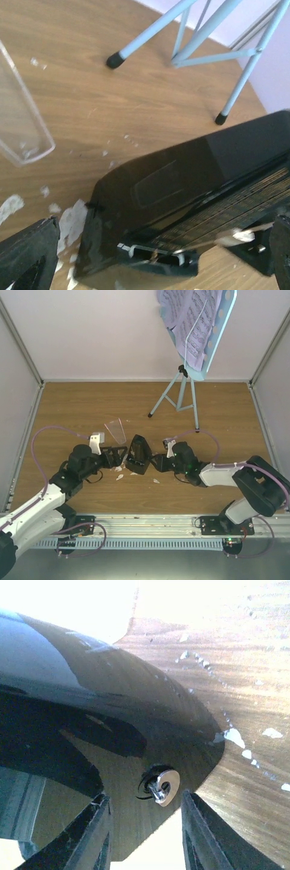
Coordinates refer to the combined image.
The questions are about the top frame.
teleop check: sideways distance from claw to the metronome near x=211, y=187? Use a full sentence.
To line the gripper up with the metronome near x=211, y=187, it needs to move 1.0 in to the right.
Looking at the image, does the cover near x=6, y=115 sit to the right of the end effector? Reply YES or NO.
NO.
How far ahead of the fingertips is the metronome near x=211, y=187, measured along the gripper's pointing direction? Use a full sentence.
Depth-wise, along the approach, the metronome near x=211, y=187 lies in front of the fingers by 1.5 in.
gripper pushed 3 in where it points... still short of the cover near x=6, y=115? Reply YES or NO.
YES.
